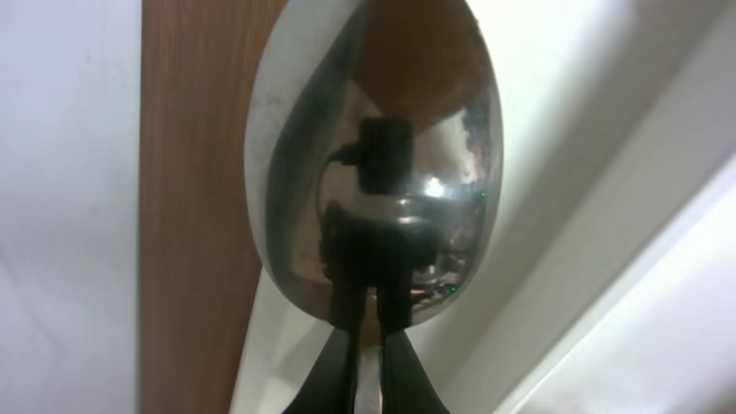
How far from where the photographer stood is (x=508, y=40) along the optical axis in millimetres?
135

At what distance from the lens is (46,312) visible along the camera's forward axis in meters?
0.28

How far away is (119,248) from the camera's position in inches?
12.19

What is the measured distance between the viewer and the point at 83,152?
24.1cm

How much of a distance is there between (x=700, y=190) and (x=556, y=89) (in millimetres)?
58

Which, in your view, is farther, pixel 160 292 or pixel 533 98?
pixel 160 292

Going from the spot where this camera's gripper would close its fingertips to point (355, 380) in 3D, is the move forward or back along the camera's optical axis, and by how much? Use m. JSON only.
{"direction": "back", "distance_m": 0.022}

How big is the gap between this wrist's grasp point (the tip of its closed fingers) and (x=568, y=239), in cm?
10.1

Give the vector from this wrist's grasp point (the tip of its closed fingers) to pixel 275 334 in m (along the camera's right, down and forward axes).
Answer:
(-0.047, 0.033, 0.101)

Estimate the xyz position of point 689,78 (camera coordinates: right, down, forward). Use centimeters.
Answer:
(10.2, -4.0, 11.6)

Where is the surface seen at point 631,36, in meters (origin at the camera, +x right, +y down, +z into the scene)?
(0.087, -0.055, 0.120)

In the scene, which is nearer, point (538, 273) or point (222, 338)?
point (538, 273)

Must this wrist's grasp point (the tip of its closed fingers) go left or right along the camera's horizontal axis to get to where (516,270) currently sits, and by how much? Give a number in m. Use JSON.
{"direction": "right", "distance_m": 0.068}

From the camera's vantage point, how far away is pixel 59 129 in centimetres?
22.1

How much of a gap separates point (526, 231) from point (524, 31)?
0.08 meters

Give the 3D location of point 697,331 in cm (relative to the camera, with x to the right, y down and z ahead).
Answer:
(12.7, 4.8, 14.1)

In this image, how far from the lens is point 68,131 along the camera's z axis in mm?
226

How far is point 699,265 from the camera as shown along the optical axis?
133mm

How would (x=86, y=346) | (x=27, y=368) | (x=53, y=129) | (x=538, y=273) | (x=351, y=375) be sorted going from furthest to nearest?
(x=86, y=346) > (x=27, y=368) > (x=53, y=129) > (x=538, y=273) > (x=351, y=375)

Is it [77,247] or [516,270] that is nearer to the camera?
[516,270]

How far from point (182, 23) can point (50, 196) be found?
0.462 feet

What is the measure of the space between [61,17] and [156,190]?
0.406 feet

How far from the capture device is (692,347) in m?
0.14

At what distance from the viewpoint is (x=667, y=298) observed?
0.14m

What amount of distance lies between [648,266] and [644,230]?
1.6 centimetres

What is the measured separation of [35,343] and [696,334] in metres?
0.42

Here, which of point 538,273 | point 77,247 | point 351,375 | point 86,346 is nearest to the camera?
point 351,375
